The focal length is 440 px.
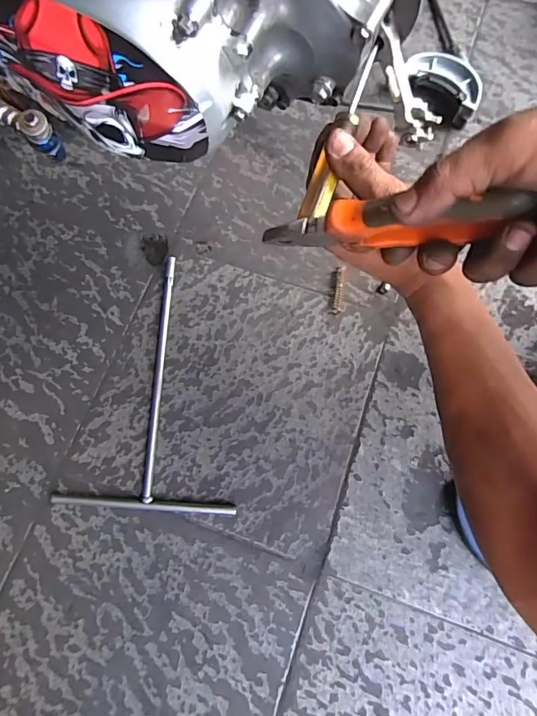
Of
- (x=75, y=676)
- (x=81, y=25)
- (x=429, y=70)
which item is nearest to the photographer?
(x=81, y=25)

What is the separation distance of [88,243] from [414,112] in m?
0.412

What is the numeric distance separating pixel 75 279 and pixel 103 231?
7.5 cm

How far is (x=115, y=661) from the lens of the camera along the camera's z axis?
1.407ft

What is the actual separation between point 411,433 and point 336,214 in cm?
30.8

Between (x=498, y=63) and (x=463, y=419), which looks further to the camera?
(x=498, y=63)

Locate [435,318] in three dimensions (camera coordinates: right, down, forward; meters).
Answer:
(0.117, -0.028, 0.311)

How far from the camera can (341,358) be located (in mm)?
524

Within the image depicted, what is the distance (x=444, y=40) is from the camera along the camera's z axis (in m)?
0.666

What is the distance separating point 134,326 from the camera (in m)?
0.533

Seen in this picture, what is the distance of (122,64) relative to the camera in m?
0.271

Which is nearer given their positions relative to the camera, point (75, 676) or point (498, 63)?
point (75, 676)

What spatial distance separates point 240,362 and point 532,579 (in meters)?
0.342

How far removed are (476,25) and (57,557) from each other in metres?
0.928

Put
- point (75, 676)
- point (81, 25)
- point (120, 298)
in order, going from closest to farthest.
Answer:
point (81, 25) < point (75, 676) < point (120, 298)

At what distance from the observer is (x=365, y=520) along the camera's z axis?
471 mm

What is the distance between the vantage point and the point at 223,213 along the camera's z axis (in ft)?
1.905

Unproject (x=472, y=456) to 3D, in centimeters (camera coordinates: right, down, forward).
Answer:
(13.2, 6.4, 29.0)

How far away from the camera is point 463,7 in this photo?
2.265 ft

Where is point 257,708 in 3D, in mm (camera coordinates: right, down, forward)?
(-10, 328, 418)

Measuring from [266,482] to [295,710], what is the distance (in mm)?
206

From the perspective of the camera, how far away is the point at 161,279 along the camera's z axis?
552 millimetres
